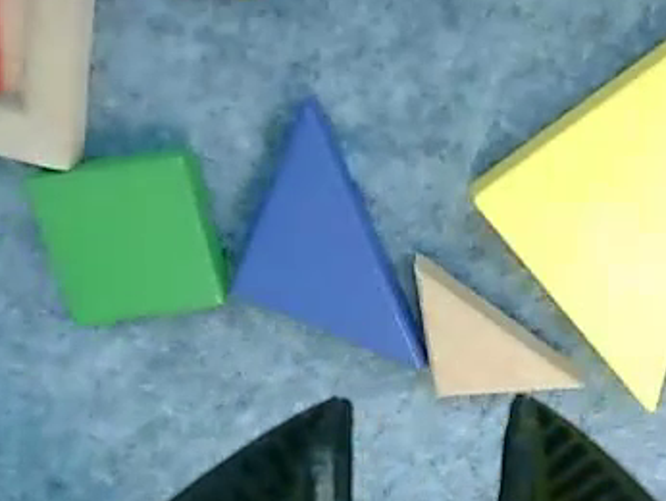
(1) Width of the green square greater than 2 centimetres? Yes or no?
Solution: yes
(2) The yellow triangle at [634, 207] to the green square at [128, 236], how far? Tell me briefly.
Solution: Looks like 10.7 centimetres.
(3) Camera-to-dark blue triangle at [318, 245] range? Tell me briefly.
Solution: It's 18.5 centimetres away.
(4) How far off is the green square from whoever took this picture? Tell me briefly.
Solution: About 18.6 centimetres from the camera.
